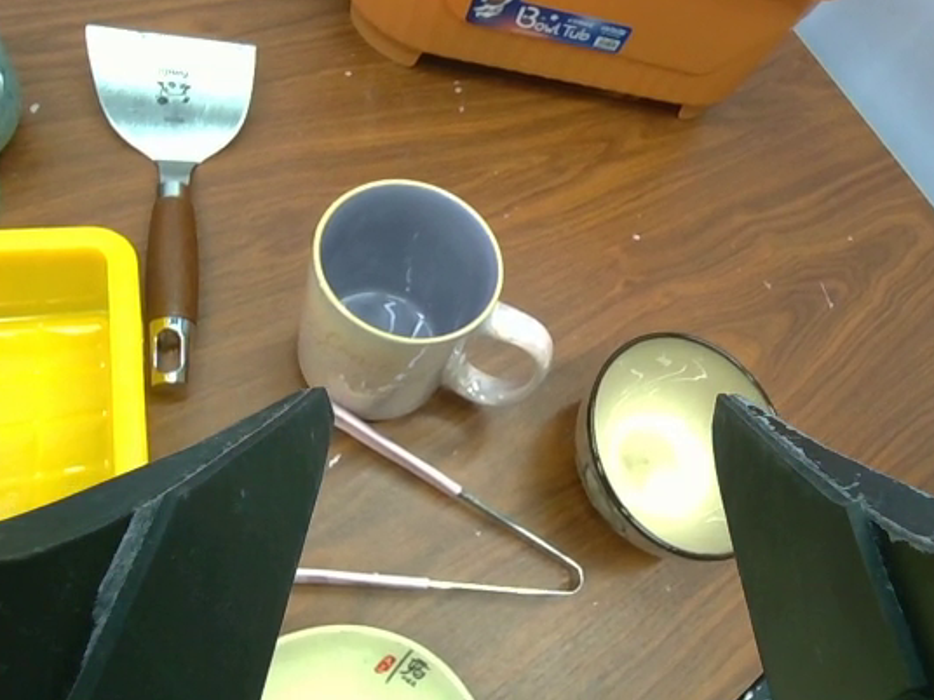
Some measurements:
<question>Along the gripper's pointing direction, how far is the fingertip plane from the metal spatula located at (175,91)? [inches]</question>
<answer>11.3 in ahead.</answer>
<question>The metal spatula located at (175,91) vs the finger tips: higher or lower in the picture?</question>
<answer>In the picture, the metal spatula located at (175,91) appears higher than the finger tips.</answer>
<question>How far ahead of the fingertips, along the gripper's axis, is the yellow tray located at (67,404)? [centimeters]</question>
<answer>Around 10.0 cm forward.</answer>
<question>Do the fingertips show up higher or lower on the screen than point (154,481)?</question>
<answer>The fingertips are higher in the photo.</answer>
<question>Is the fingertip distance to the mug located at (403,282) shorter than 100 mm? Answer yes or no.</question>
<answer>No</answer>
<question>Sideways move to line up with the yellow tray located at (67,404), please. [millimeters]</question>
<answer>Approximately 230 mm left.</answer>
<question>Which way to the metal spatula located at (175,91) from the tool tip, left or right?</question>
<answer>Left, judging by the image.</answer>
